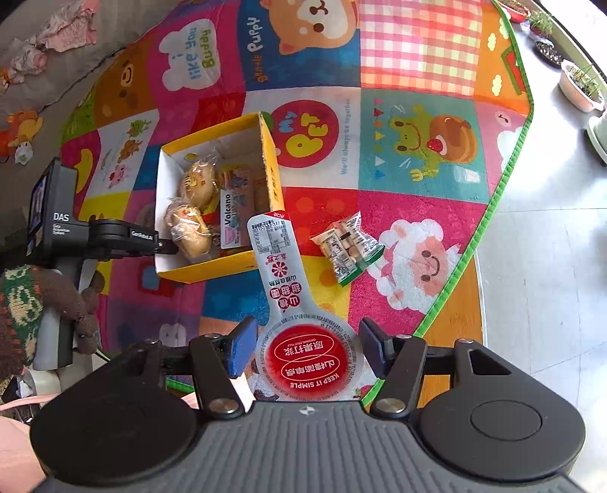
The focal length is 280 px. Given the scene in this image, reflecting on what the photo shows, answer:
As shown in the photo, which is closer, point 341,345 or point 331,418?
point 331,418

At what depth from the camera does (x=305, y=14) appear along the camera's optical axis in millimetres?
309

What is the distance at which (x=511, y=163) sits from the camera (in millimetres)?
341

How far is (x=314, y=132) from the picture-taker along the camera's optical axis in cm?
39.8

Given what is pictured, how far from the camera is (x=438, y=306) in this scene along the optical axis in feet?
1.055

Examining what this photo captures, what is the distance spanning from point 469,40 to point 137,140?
63.3 centimetres

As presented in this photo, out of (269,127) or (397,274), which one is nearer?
(397,274)

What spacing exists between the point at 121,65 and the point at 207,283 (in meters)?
0.507

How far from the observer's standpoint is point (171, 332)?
364 mm

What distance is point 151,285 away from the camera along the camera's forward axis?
1.258ft

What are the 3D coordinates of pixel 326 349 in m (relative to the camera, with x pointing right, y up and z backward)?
(0.007, -0.041, -0.122)

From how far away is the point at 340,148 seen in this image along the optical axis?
1.266ft

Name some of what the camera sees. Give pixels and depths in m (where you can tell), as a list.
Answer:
- yellow cardboard box (273, 167)
- red-and-white spoon-shaped snack pack (296, 322): 0.125 m
- colourful play mat (417, 152): 0.368 m
- small green-edged snack bag (347, 247): 0.341 m
- pink Volcano pack (233, 220): 0.338 m

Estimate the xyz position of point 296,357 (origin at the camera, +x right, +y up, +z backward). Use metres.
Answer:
(-0.006, -0.045, -0.122)

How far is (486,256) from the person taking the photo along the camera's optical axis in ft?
2.698

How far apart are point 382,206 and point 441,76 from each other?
0.842 feet

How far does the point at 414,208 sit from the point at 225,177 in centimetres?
25.5

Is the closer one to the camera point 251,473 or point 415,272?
point 251,473
